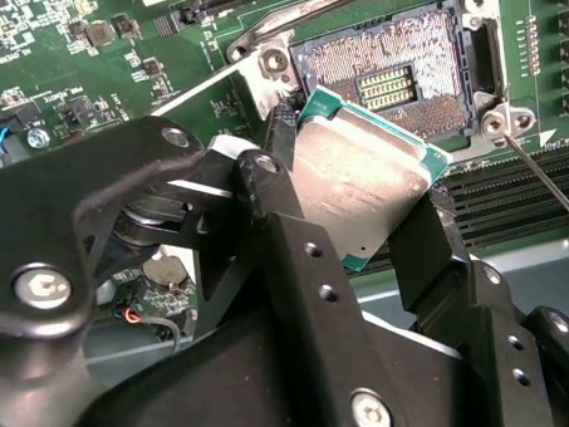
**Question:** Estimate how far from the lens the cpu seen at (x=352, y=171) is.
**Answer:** 5.5 in.

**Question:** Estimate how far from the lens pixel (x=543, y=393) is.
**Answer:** 3.2 in.

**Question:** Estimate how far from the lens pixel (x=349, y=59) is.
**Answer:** 6.8 in.

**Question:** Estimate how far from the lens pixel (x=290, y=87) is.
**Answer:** 7.0 in.

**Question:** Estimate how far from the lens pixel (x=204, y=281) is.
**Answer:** 4.6 in.

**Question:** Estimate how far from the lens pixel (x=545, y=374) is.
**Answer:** 4.0 in.

